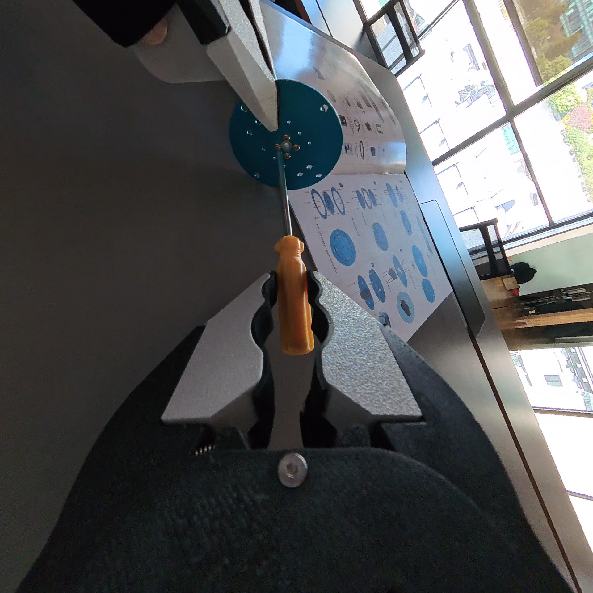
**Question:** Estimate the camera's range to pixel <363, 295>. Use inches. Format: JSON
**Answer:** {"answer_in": 10}

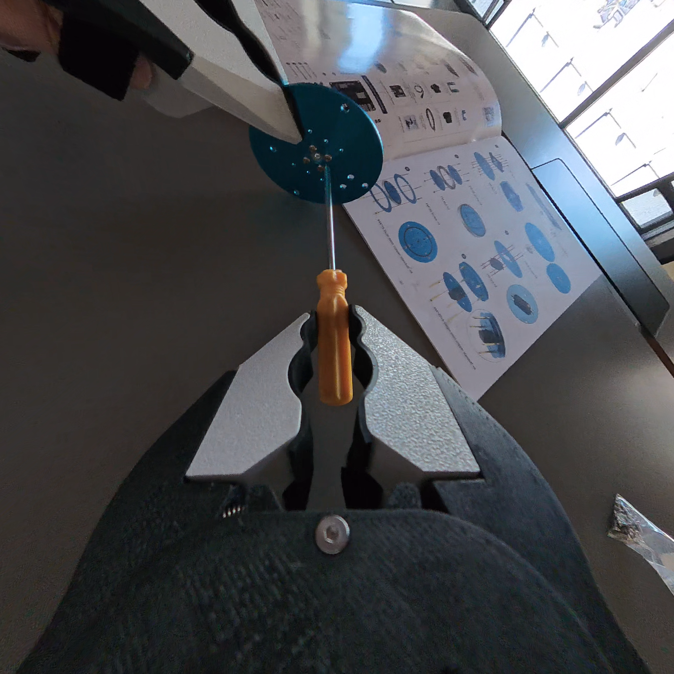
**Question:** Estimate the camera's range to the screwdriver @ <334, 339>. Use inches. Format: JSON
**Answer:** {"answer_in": 5}

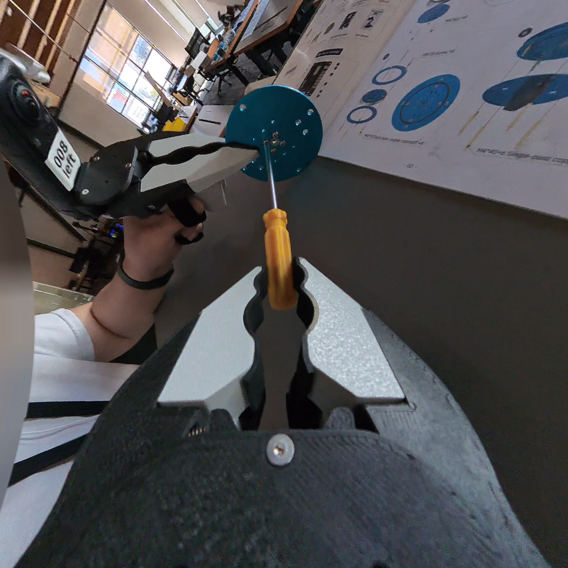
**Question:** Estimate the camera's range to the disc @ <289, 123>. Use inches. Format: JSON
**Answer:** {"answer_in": 7}

